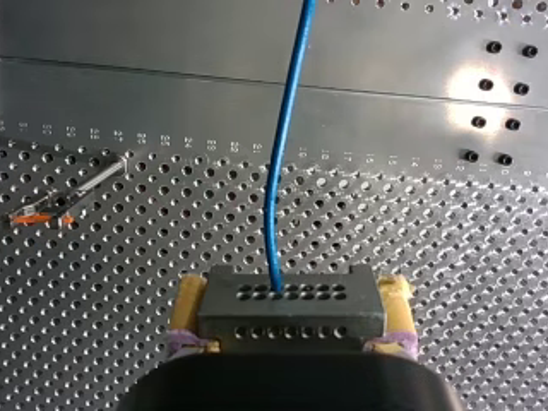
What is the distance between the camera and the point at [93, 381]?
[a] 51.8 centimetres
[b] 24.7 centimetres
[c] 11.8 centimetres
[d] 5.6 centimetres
a

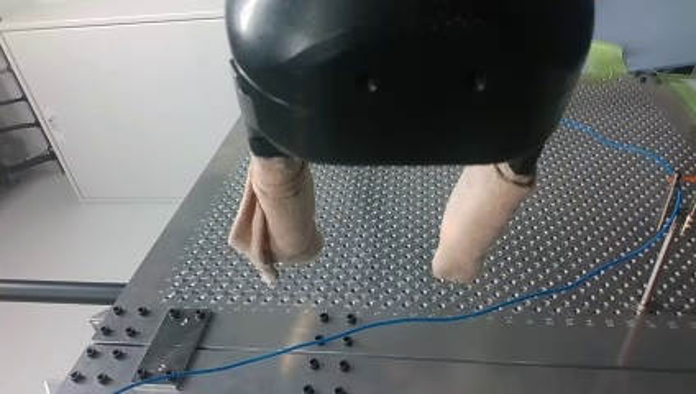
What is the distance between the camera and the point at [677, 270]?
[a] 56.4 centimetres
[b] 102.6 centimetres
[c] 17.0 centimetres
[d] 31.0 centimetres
a

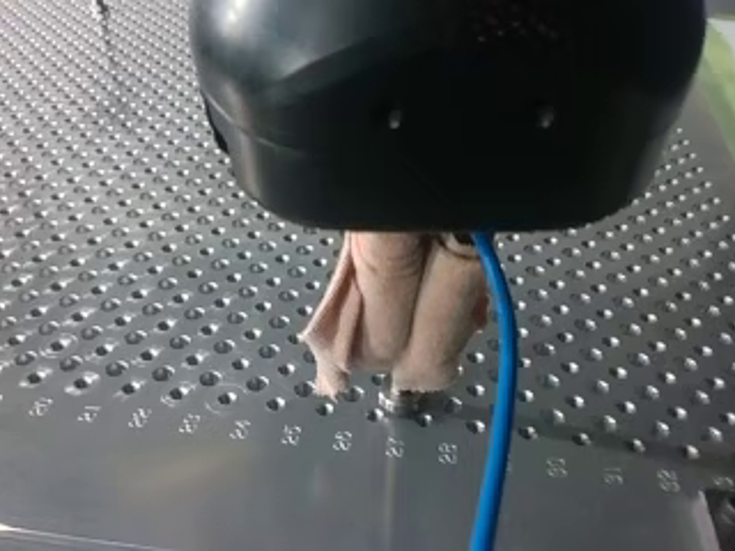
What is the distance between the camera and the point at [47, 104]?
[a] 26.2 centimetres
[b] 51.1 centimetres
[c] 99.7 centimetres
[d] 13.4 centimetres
b

